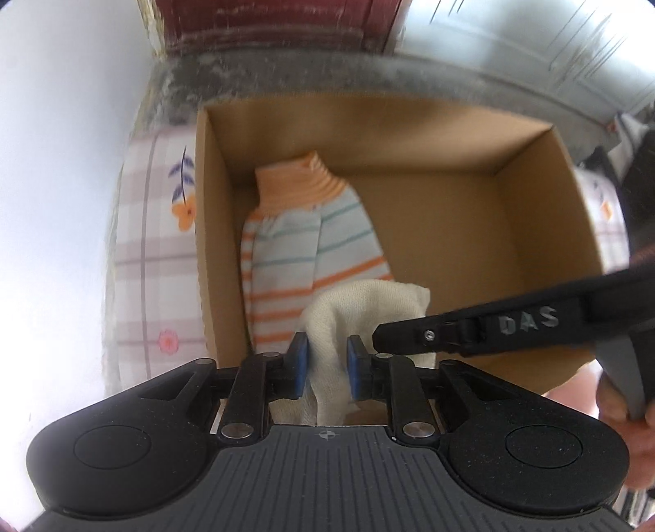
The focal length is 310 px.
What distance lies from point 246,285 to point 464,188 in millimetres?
244

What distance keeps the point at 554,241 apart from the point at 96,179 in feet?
2.75

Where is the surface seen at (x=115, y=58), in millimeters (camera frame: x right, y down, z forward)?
(-565, -562, 507)

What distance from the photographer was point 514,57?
0.85 m

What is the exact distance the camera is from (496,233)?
0.976 feet

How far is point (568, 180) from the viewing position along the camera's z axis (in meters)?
0.21

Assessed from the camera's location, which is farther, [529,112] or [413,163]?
[529,112]

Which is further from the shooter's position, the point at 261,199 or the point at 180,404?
the point at 261,199

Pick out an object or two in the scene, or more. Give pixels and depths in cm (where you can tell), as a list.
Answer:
- dark red door (278, 24): 75.0 cm
- cream knitted cloth (360, 311): 15.2 cm
- open cardboard box (458, 123): 21.4 cm
- white wall (53, 205)
- grey concrete floor (328, 77): 83.3 cm

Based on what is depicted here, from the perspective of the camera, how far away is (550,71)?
0.88 metres

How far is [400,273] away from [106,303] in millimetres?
669

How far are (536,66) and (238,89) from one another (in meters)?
1.21

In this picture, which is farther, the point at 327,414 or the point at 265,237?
the point at 265,237

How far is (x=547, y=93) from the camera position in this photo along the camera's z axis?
101.6 centimetres

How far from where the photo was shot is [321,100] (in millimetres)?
181

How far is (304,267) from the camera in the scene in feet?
0.79

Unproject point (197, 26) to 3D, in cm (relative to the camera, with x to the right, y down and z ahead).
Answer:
(-43.0, -79.7, 68.7)

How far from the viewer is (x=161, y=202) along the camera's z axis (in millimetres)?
251
